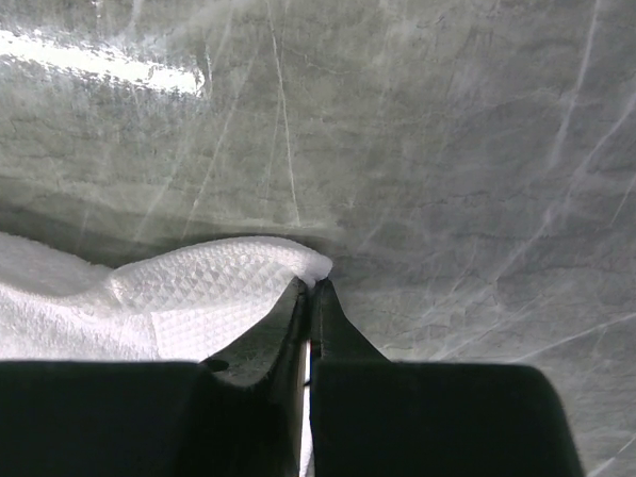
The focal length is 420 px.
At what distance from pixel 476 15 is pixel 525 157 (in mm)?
41

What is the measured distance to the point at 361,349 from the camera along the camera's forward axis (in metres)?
0.09

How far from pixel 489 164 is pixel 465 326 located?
0.07 m

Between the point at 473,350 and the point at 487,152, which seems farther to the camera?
the point at 473,350

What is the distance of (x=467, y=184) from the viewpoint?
121 millimetres

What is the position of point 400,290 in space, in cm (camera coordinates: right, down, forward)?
(3.0, 1.9, 15.2)

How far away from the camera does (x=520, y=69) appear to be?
0.10 m

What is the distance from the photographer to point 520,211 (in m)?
0.13

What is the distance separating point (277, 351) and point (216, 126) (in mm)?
64

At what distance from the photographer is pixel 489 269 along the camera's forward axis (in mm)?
142

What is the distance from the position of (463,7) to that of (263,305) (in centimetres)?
11.2

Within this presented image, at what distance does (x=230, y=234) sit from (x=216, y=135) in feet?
0.12

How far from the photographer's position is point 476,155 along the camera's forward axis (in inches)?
4.52

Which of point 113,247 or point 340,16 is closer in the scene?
point 340,16

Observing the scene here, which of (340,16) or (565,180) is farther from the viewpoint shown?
(565,180)

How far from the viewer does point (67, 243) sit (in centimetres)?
14.7

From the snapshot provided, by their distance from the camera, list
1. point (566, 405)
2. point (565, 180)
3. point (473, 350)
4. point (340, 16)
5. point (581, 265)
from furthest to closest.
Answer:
point (566, 405), point (473, 350), point (581, 265), point (565, 180), point (340, 16)

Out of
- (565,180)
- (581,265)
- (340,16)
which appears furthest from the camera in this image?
(581,265)

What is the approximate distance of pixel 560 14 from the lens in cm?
9.1

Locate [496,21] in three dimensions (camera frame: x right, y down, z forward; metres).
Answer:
(0.041, -0.049, 0.093)

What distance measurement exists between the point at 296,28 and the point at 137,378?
0.289ft

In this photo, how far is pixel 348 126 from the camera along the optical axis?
112 mm

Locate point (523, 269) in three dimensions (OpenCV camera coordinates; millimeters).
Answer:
(71, 11, 141)
